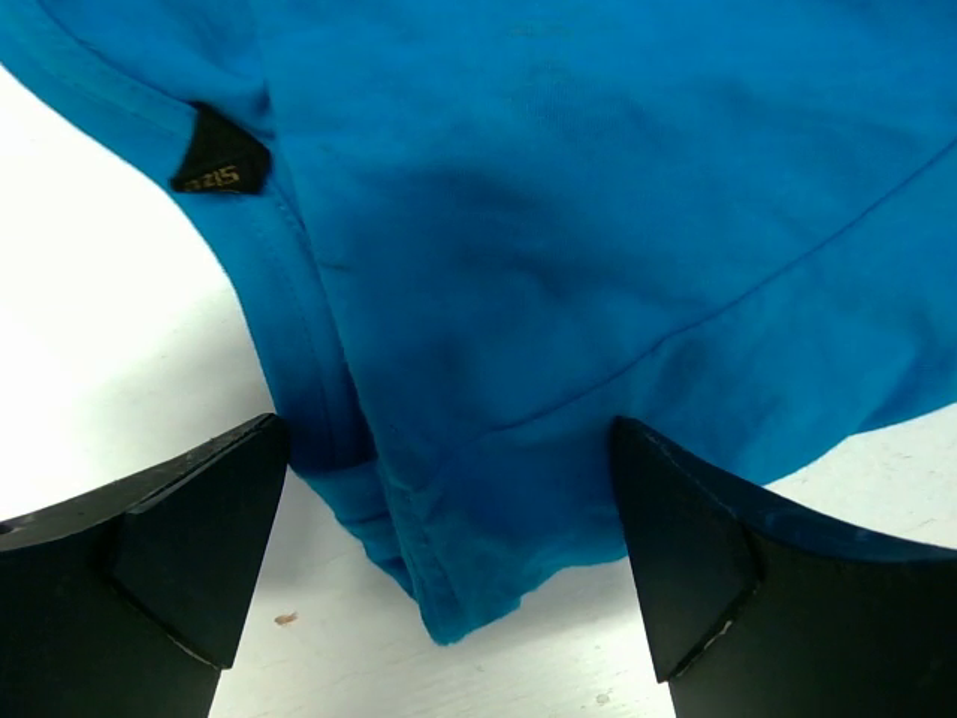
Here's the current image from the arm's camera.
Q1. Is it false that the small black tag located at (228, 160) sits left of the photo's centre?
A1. No.

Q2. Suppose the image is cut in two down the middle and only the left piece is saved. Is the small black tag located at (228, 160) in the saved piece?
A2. Yes.

